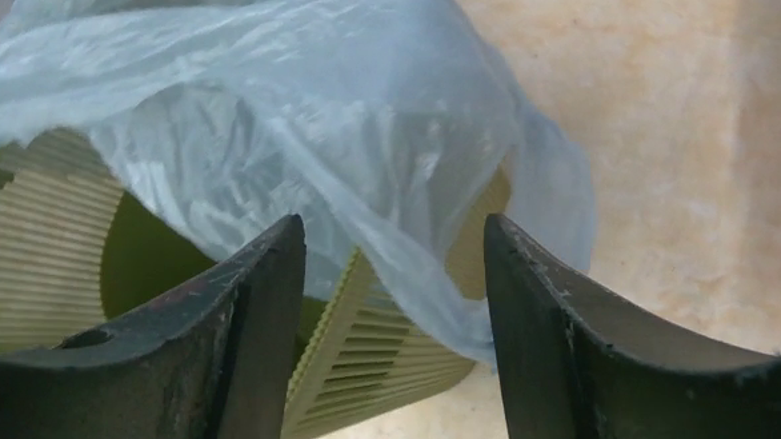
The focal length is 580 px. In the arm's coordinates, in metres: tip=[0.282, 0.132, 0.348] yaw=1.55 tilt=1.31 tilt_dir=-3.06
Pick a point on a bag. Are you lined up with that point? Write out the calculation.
Bag: pixel (277, 80)
Going straight down, the gripper lands at: (434, 252)
Error right in the image ≈ -0.051 m
Error up in the image ≈ 0.061 m
Image right, in the arm's axes = (cos(yaw), sin(yaw)) = (cos(1.55), sin(1.55)) = (0.021, 1.000)
Image up, in the arm's axes = (-sin(yaw), cos(yaw)) = (-1.000, 0.021)
Move = error right · image right + error up · image up = -0.051 · (0.021, 1.000) + 0.061 · (-1.000, 0.021) = (-0.062, -0.050) m
New position = tip + move = (0.282, 0.132) + (-0.062, -0.050) = (0.220, 0.082) m
Length of the move = √((-0.062)² + (-0.050)²) = 0.080 m
Lined up (within 0.02 m)? 0.080 ≥ 0.02, so no
